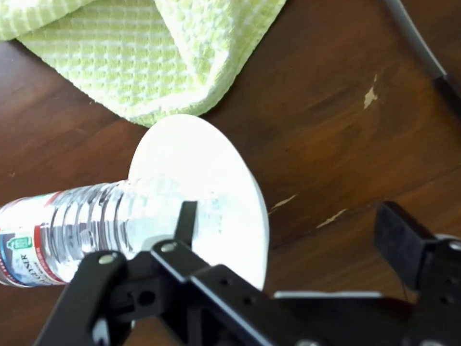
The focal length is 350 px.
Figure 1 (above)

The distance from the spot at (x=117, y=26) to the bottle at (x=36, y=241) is 17 centimetres.
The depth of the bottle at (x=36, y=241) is 23 centimetres.
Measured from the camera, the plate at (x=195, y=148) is 20 centimetres away.
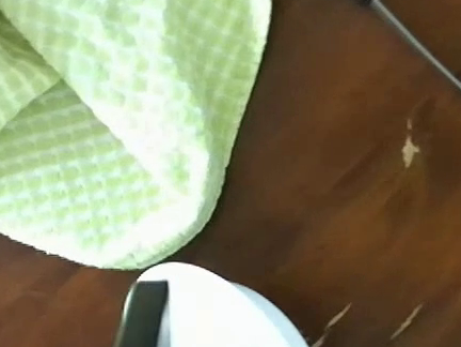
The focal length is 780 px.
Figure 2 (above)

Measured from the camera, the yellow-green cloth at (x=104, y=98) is 39 centimetres away.
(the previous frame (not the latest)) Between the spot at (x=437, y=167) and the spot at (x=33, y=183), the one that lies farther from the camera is the spot at (x=33, y=183).
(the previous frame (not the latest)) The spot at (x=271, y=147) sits 26 centimetres from the camera.
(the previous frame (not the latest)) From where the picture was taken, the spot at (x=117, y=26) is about 26 centimetres away.
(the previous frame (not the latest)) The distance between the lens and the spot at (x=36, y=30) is 27 centimetres.
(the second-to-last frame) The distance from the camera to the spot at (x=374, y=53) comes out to 25 centimetres.
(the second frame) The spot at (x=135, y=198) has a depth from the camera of 42 centimetres.
